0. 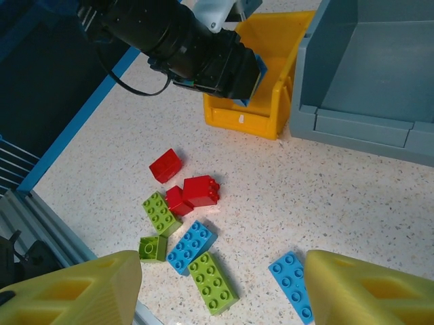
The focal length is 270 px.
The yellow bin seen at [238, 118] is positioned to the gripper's right.
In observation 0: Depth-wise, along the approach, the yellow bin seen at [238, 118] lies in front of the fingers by 11.6 in.
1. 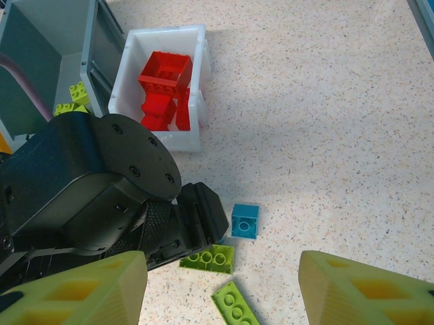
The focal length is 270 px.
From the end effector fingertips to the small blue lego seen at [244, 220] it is 9.2 in.
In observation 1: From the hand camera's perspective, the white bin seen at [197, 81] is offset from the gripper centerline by 0.7 in up.
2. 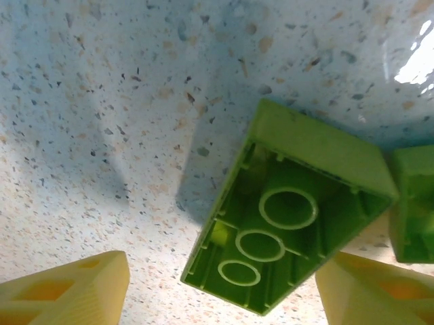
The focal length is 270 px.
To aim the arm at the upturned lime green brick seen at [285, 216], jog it 0.6 in right and 1.3 in up.
